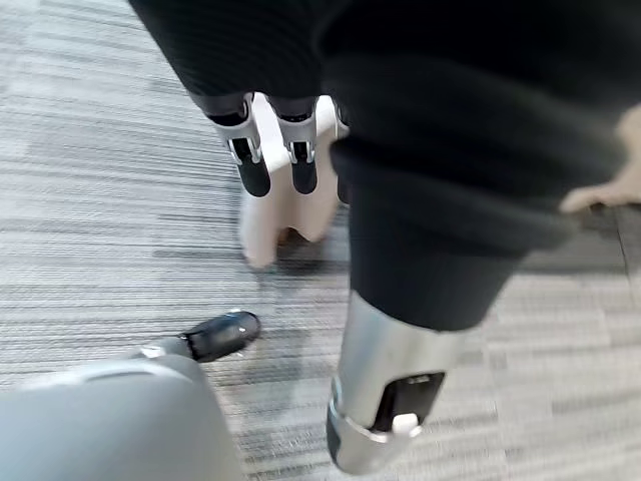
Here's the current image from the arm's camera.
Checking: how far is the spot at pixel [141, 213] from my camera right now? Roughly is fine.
21 in.

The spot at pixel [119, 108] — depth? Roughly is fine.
23 in.

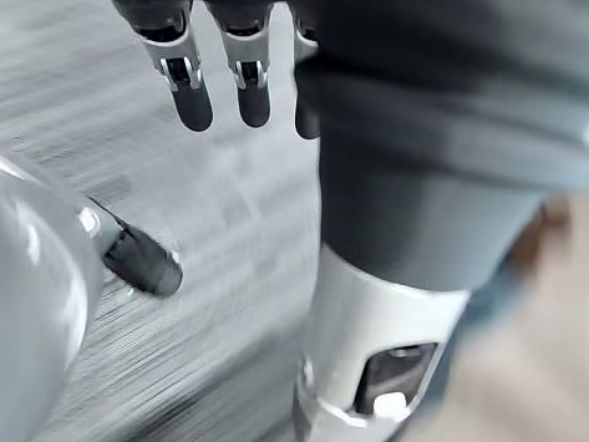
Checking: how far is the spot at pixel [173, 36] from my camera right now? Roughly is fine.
5 in.

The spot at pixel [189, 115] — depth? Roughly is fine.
7 in.

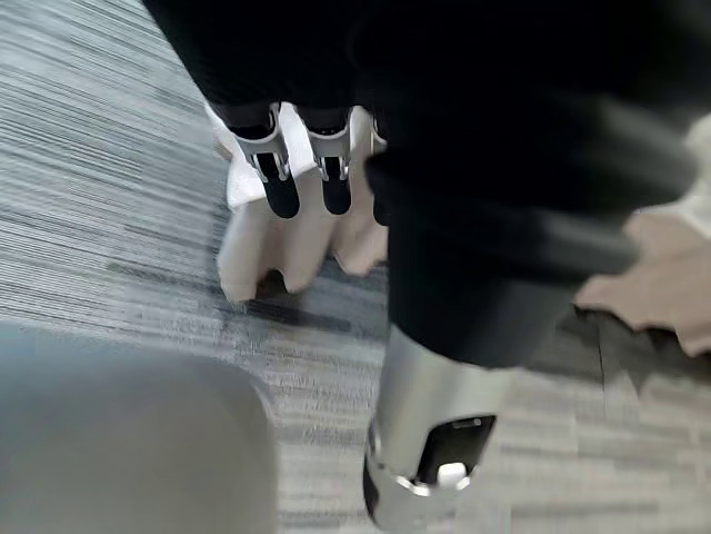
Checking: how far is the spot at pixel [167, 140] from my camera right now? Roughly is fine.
23 in.

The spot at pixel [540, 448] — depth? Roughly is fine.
28 in.

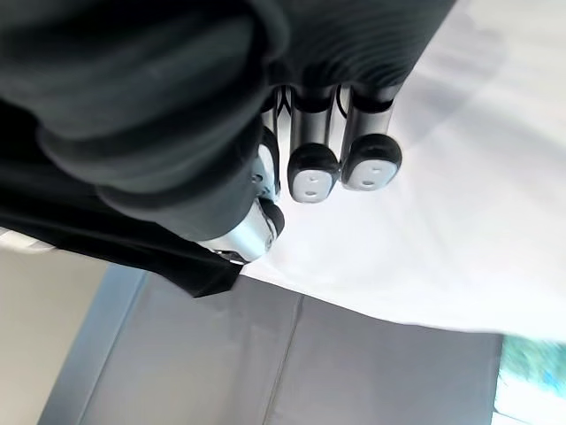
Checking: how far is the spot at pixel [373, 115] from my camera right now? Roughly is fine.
4 in.

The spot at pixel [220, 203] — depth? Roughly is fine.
3 in.

